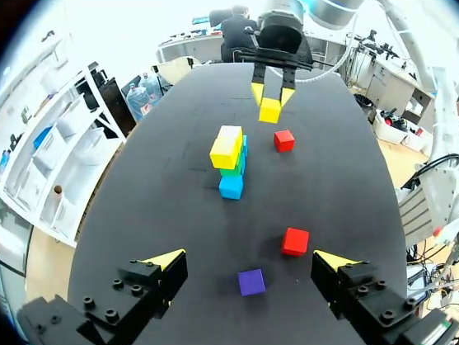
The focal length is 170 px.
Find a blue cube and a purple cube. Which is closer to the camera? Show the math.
Blue cube: pixel (230, 186), depth ≈ 26.4 cm
Purple cube: pixel (250, 280), depth ≈ 19.2 cm
Comparison: 19.2 < 26.4
Closer: purple cube
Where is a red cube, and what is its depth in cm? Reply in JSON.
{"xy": [296, 238], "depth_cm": 21.8}
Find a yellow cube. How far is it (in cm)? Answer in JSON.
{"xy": [270, 106], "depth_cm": 25.1}
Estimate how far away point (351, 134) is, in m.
0.369
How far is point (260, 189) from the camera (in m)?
0.295
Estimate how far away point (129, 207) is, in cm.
28.2
